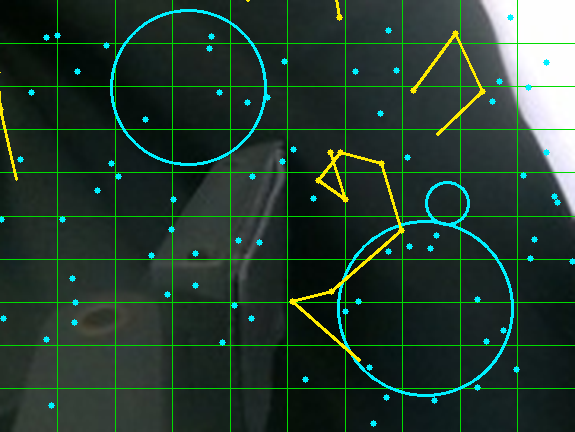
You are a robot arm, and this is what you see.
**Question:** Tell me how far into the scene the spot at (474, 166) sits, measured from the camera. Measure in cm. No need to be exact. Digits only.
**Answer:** 14

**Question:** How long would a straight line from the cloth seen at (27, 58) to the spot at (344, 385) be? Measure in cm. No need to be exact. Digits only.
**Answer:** 11

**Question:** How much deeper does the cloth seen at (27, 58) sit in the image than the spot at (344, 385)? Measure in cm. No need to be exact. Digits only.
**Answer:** 4

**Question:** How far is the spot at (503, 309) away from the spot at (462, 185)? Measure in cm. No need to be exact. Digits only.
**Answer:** 3

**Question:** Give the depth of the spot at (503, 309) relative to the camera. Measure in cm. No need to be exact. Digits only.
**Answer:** 12

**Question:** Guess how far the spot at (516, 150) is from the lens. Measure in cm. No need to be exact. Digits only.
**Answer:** 13

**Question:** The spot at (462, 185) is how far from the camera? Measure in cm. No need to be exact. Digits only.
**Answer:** 14

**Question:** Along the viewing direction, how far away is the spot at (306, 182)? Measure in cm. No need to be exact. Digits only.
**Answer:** 14

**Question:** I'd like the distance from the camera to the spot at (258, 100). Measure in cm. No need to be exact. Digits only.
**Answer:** 15

